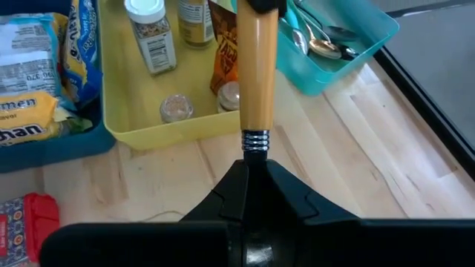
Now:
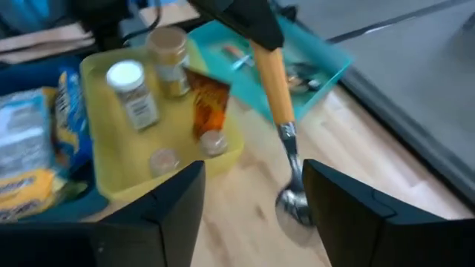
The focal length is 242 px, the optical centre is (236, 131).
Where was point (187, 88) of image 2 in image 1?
[211, 35]
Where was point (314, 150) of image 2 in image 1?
[338, 124]
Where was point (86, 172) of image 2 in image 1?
[93, 110]
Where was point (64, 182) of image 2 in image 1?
[68, 114]
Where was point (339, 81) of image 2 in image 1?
[377, 54]
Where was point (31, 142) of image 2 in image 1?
[35, 66]
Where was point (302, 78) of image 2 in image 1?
[337, 44]
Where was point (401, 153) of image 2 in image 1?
[433, 140]
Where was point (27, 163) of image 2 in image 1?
[30, 88]
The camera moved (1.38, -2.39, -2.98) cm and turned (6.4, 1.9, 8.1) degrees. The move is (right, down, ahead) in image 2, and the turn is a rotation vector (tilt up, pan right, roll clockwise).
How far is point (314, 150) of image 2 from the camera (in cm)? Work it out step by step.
Same point in image 1: (338, 124)
Lens distortion: small
With the camera's turn undone = (338, 124) rotated by (-6.4, -1.9, -8.1) degrees = (329, 137)
Disparity in x = 329 - 314 = 15 px
Pixels from centre = 329 - 236 = 93 px
Depth = (focal length · move right - pixels from centre · move ahead) / disparity = (242 · 1.38 - 93 · (-2.98)) / 15 = (333.96 - (-277.14)) / 15 = 611.1 / 15 = 40.7 cm
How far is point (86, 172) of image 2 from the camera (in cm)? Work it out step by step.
Same point in image 1: (93, 110)
Lens distortion: small
With the camera's turn undone = (93, 110) rotated by (-6.4, -1.9, -8.1) degrees = (82, 158)
Disparity in y = 158 - 172 = -14 px
Pixels from centre = 158 - 131 = 27 px
Depth = (focal length · move down - pixels from centre · move ahead) / disparity = (242 · (-2.39) - 27 · (-2.98)) / (-14) = (-578.38 - (-80.46)) / (-14) = -497.92 / (-14) = 35.6 cm
